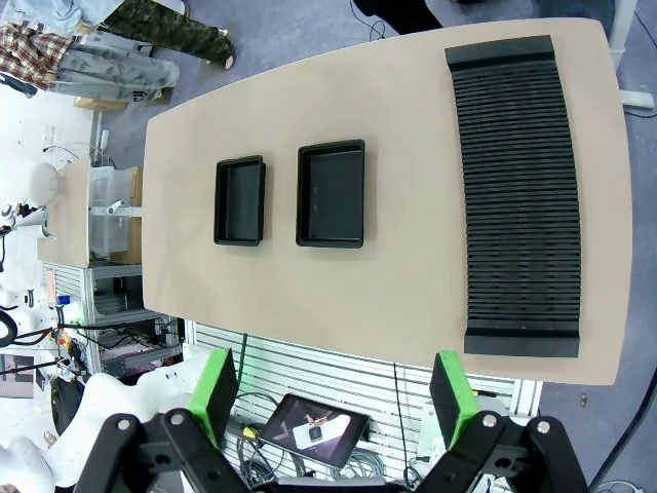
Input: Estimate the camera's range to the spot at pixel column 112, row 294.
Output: about 235.3 cm
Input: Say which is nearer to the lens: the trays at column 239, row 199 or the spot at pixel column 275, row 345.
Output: the trays at column 239, row 199
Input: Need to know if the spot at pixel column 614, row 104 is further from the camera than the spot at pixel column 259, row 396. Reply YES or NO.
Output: NO
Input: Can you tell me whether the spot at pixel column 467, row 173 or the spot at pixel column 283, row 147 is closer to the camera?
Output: the spot at pixel column 467, row 173
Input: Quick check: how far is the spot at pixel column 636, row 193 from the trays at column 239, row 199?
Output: about 137.6 cm
